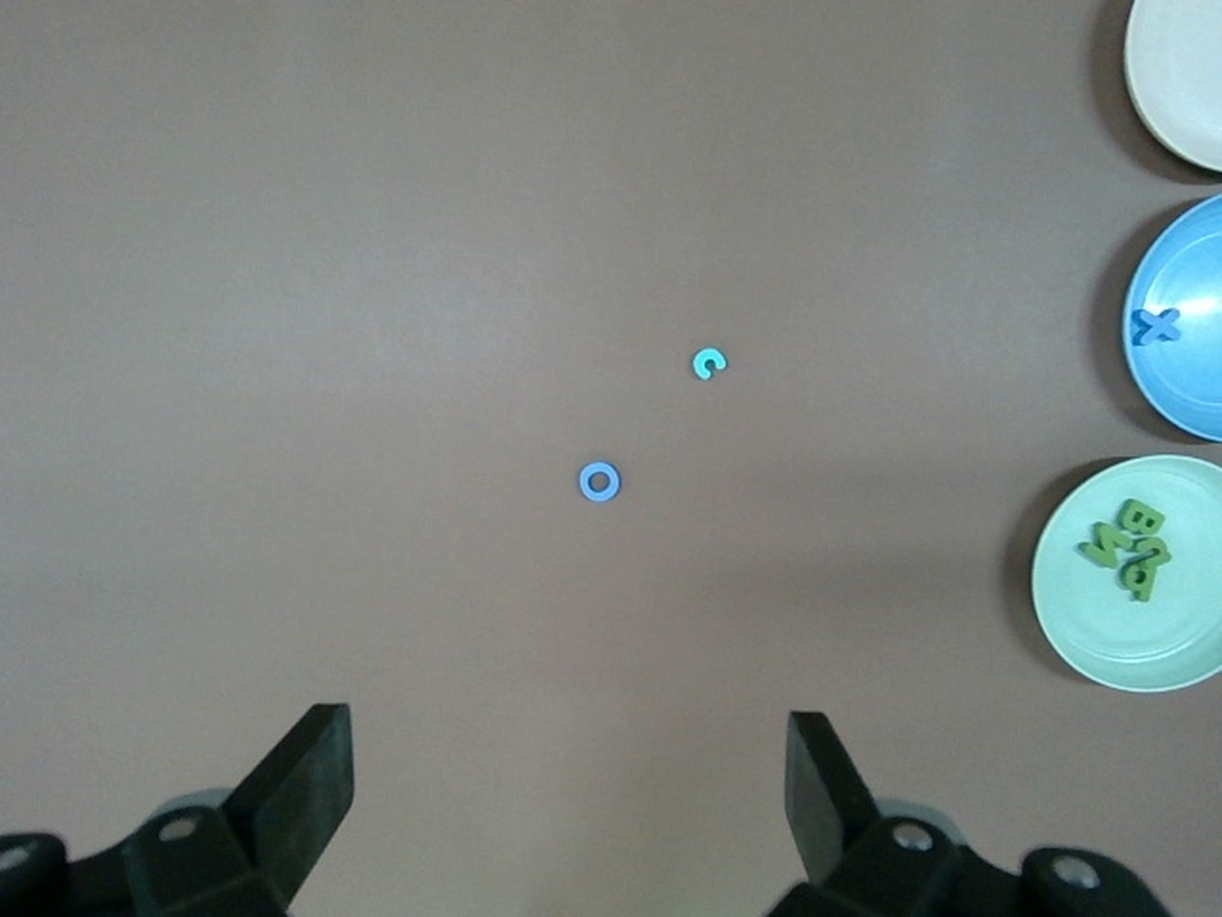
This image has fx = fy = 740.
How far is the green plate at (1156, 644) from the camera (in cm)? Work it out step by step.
Real size ≈ 19.2 cm
Edge pixels: (1126, 461), (1126, 688)
Size in the image = 688 - 461 = 227 px
Distance from the camera = focal length × real size / size in the image = 740 × 19.2 / 227 = 62.6 cm
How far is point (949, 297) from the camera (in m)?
0.601
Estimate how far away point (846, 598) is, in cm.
63.1
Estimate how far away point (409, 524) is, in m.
0.632
